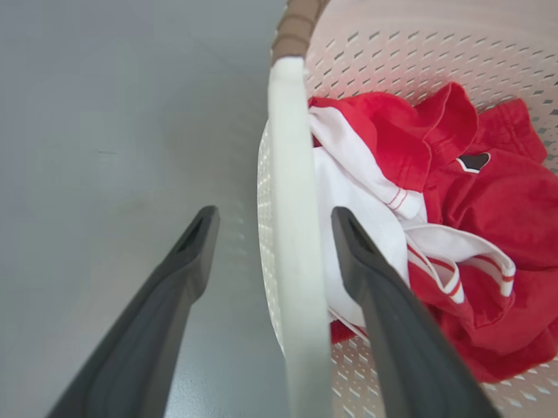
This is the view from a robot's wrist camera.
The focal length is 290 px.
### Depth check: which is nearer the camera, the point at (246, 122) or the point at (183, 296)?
point at (183, 296)

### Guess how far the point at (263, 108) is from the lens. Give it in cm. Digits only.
23.2

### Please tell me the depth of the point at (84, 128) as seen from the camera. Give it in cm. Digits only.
19.2

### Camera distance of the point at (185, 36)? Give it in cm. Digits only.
21.4

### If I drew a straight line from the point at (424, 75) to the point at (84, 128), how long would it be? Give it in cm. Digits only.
23.0

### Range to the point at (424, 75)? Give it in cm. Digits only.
17.6

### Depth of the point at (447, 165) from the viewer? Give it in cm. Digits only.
19.9

